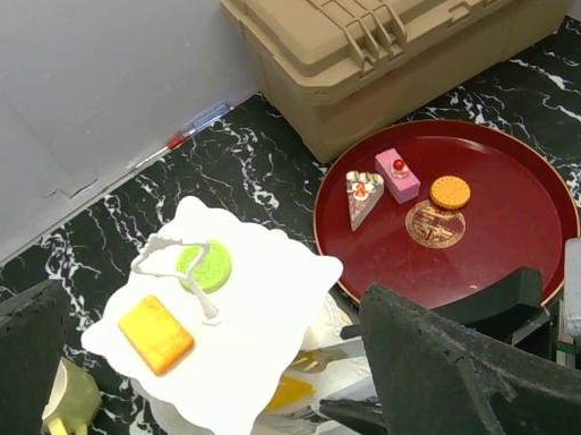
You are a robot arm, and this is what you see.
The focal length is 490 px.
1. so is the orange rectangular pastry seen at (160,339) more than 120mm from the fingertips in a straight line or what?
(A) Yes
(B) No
(A) Yes
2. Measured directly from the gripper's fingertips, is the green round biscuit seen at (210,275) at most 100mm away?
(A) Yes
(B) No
(B) No
